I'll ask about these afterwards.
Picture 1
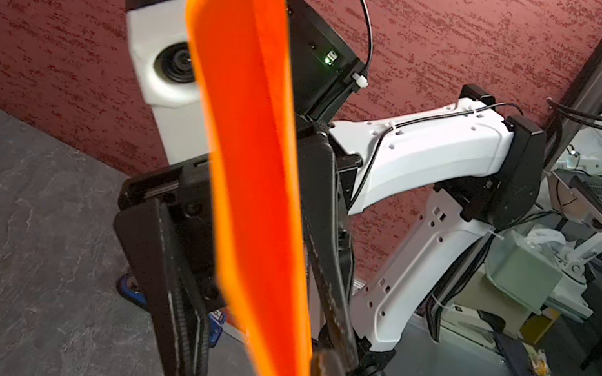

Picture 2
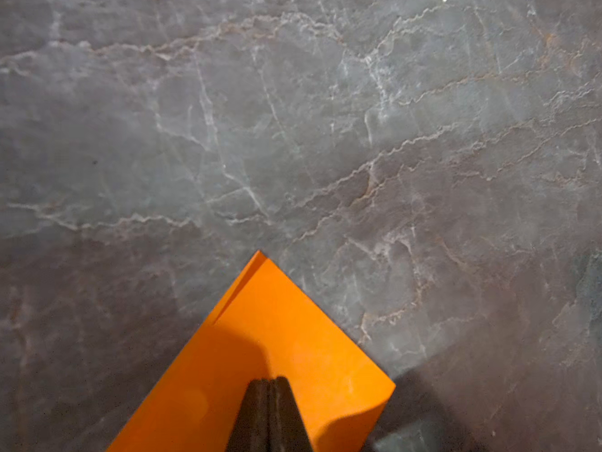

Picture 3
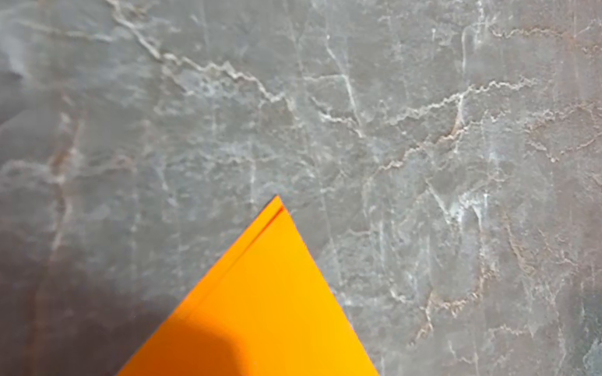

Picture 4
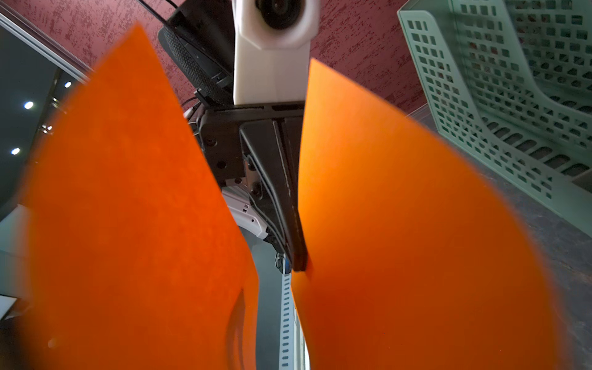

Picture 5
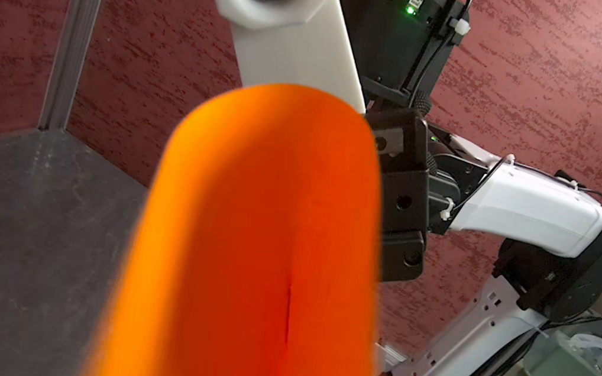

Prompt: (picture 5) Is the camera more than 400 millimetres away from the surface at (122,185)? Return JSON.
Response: {"result": true}

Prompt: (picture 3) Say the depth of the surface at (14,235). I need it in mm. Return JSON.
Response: {"result_mm": 73}

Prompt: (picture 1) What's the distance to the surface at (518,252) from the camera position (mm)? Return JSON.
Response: {"result_mm": 923}

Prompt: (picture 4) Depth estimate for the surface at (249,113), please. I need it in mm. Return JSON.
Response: {"result_mm": 136}

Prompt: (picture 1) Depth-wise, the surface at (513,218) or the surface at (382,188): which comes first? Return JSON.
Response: {"result": "surface at (382,188)"}

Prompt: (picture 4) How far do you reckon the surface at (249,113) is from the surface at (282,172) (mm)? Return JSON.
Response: {"result_mm": 50}

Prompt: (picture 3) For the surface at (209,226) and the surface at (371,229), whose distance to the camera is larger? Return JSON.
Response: {"result": "surface at (371,229)"}

